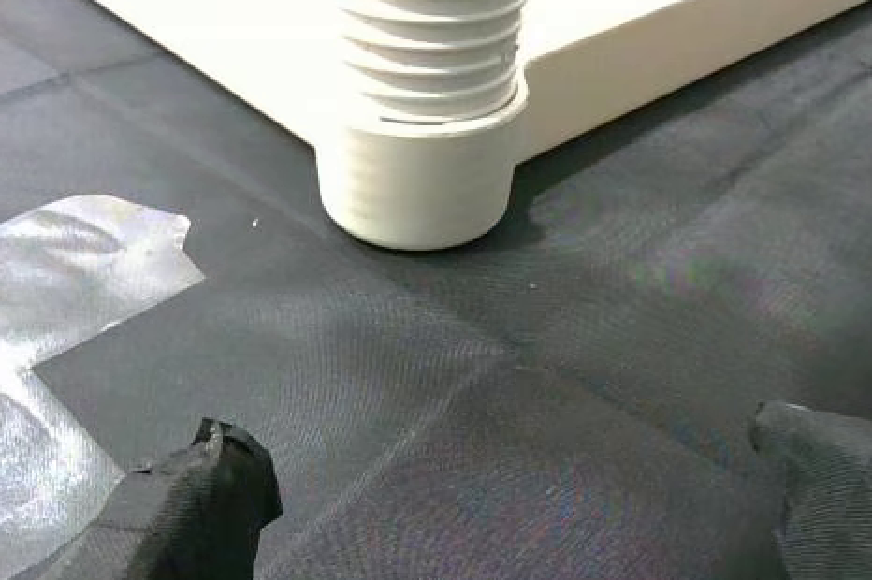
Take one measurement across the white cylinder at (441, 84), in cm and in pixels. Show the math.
Actual span: about 4.6 cm
Endpoints: (334, 84), (523, 84)
Span in the image = 523 - 334 = 189 px
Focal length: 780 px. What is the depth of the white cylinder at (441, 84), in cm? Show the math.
Depth = focal length * actual span / span in the image = 780 * 4.6 / 189 = 19.0 cm
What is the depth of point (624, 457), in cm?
16.3
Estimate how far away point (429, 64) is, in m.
0.167
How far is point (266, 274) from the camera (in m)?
0.193
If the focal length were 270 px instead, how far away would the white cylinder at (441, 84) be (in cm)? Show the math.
Depth = focal length * actual span / span in the image = 270 * 4.6 / 189 = 6.6 cm
